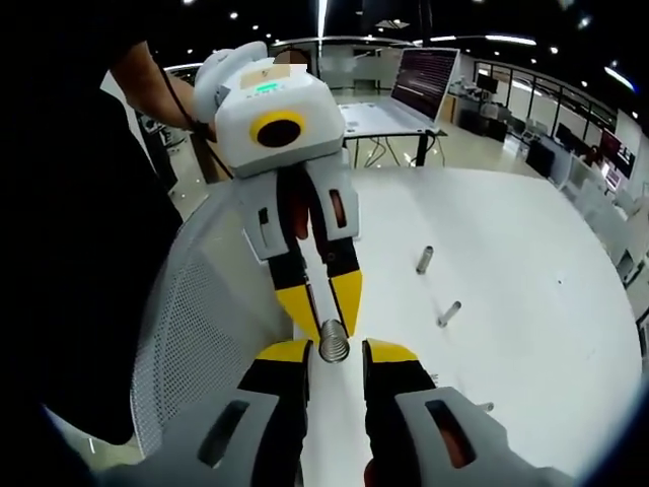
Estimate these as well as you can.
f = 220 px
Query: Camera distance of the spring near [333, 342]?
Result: Around 12.4 cm
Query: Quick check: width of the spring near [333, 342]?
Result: Around 1.8 cm
